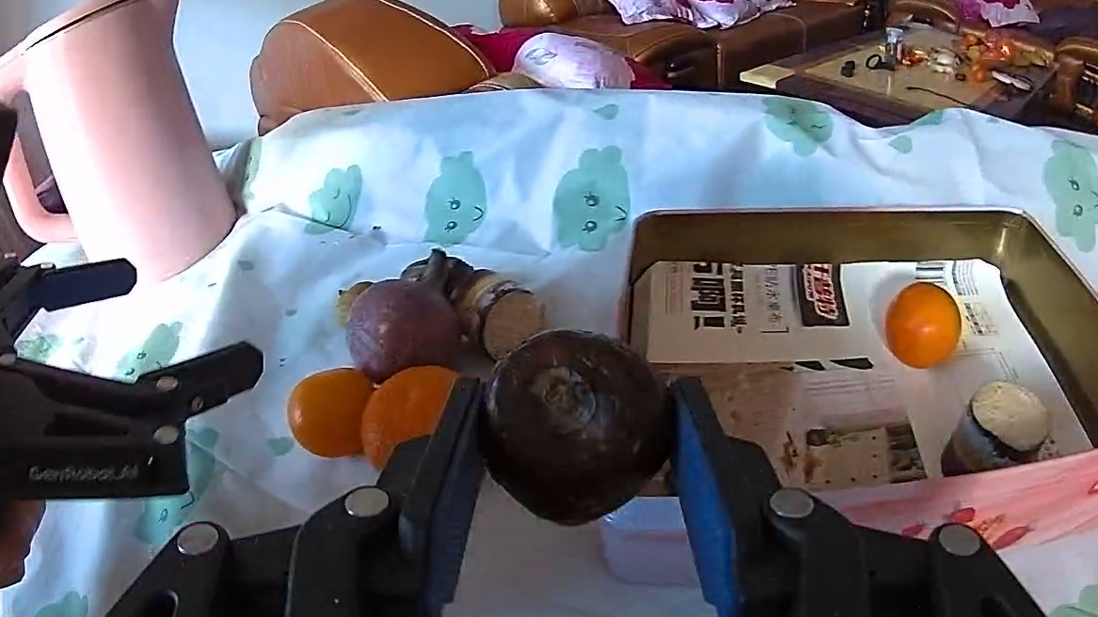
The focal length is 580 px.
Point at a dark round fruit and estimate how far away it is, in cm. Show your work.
Location: (579, 425)
Edges: (507, 356), (640, 489)
Size in the image = √((640 − 507)² + (489 − 356)²) = 188 px
Real size ≈ 3.6 cm
Distance from the camera = focal length × real size / size in the image = 580 × 3.6 / 188 = 11.1 cm
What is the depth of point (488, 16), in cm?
261.1
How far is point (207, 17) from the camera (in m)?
1.834
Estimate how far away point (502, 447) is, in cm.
10.2
